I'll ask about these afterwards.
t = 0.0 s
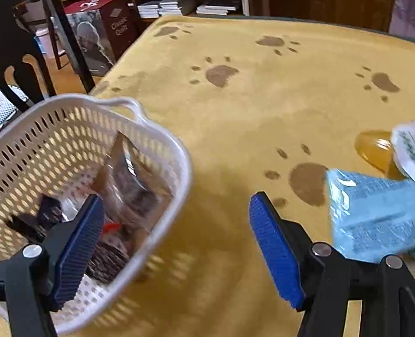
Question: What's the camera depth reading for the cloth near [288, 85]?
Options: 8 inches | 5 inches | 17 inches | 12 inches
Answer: 12 inches

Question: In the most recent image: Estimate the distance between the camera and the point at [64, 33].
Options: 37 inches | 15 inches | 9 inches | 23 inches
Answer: 23 inches

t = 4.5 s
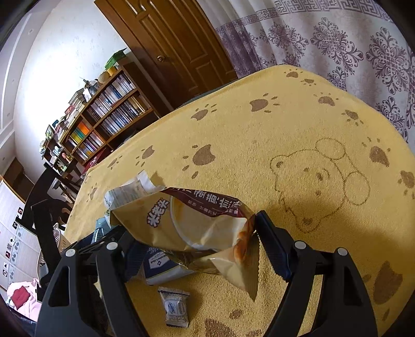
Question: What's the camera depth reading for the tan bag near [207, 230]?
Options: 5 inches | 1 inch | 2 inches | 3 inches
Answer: 3 inches

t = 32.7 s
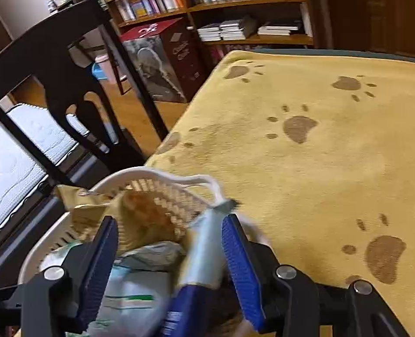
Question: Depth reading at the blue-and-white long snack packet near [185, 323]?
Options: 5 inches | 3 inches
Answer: 5 inches

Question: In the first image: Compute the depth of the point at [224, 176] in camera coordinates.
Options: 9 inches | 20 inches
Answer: 9 inches

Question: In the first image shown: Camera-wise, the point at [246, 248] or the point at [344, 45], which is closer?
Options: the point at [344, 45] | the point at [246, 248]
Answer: the point at [246, 248]

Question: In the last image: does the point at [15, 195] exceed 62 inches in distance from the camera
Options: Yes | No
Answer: No

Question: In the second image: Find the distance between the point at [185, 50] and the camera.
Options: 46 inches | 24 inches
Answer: 46 inches

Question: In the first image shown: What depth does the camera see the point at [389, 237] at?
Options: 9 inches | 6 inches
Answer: 6 inches

